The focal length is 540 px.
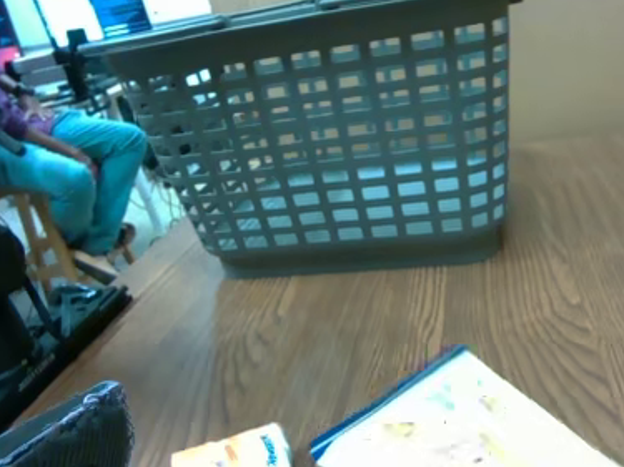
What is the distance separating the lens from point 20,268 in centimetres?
50.0

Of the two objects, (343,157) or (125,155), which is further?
(125,155)

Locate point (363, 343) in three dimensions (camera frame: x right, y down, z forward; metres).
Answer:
(0.047, 0.098, 0.483)

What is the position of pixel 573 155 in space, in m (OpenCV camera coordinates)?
(0.398, -0.119, 0.771)

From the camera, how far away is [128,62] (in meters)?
0.525

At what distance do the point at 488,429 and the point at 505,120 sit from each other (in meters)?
0.293

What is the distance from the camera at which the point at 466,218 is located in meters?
0.525

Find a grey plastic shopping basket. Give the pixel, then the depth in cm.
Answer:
(348, 135), 50.9 cm

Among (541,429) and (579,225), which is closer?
(541,429)

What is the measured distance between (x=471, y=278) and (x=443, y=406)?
21.7cm

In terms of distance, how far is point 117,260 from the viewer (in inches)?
102.46

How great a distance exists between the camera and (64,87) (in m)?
2.701

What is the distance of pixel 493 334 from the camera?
17.71 inches

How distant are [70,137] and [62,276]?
1.760ft

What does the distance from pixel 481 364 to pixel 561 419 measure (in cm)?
6.5

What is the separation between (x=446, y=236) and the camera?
543mm

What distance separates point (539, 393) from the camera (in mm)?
378

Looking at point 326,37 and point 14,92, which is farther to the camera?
point 14,92
